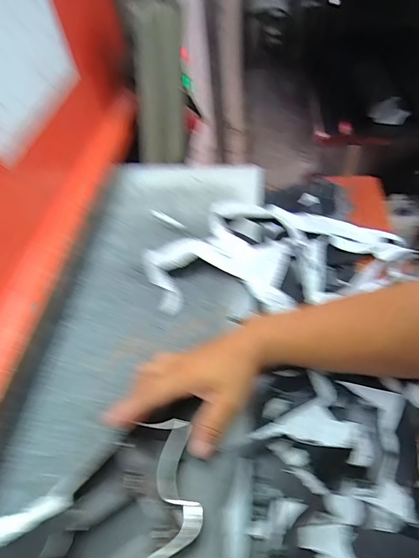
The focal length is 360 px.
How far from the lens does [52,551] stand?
0.268 metres

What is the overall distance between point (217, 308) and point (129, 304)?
4.58 inches

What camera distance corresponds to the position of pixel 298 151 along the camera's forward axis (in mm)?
2088

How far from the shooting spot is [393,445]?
1.056 feet

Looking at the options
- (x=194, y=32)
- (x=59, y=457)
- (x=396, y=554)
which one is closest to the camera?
(x=396, y=554)

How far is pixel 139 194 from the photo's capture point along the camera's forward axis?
2.160ft

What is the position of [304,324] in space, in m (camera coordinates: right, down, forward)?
(0.096, 0.048, 0.354)

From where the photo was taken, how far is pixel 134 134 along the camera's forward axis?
0.728 metres

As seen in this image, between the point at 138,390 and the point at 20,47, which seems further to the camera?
the point at 20,47

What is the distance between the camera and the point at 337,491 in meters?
0.317

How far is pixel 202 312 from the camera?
1.535 feet

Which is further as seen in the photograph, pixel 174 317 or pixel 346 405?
pixel 174 317

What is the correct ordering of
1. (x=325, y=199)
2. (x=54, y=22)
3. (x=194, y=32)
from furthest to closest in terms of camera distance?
(x=194, y=32) → (x=325, y=199) → (x=54, y=22)

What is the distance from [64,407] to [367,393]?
329 mm

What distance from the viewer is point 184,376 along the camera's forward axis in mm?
332

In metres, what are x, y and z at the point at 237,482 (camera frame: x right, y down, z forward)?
(0.026, 0.193, 0.316)

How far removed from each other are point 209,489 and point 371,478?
0.152 meters

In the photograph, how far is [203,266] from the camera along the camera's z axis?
50.6cm

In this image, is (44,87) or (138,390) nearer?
(138,390)

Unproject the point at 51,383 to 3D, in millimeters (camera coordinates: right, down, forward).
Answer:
(-175, 121, 413)

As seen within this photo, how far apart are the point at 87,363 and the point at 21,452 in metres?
0.110

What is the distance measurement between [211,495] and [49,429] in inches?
7.27

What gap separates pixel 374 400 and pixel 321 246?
0.847 feet
